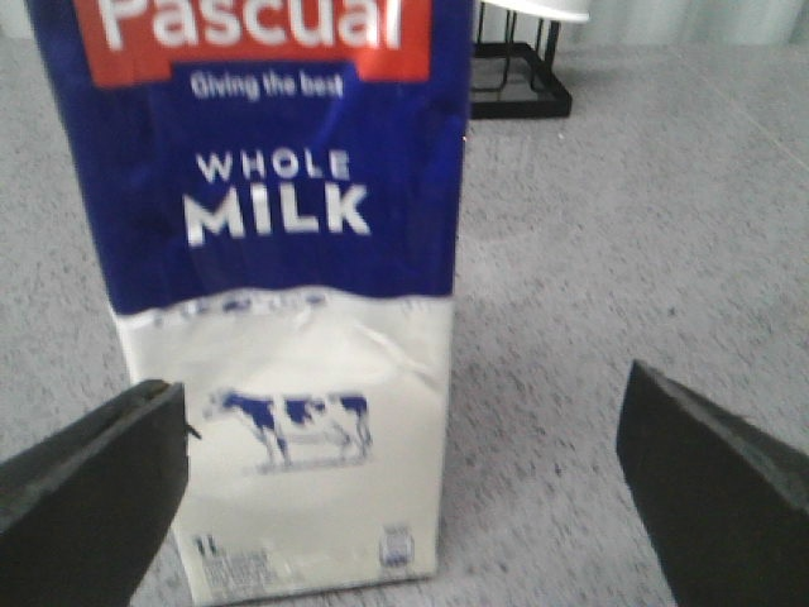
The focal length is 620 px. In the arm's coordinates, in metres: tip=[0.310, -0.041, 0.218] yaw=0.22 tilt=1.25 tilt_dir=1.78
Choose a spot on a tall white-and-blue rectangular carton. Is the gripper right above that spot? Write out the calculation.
Tall white-and-blue rectangular carton: at (272, 291)
Where the gripper would land: below the image
Gap right in the image ≈ -0.029 m
Gap up in the image ≈ 0.031 m
Image right, in the arm's axes = (cos(yaw), sin(yaw)) = (cos(0.22), sin(0.22)) = (0.976, 0.218)
Image up, in the arm's axes = (-sin(yaw), cos(yaw)) = (-0.218, 0.976)
Move = gap right × image right + gap up × image up = -0.029 × (0.976, 0.218) + 0.031 × (-0.218, 0.976) = (-0.035, 0.024) m
New position = tip + move = (0.310, -0.041) + (-0.035, 0.024) = (0.275, -0.017) m
Distance to move = √((-0.035)² + 0.024²) = 0.042 m
Lined up (within 0.02 m)? 0.042 ≥ 0.02, so no
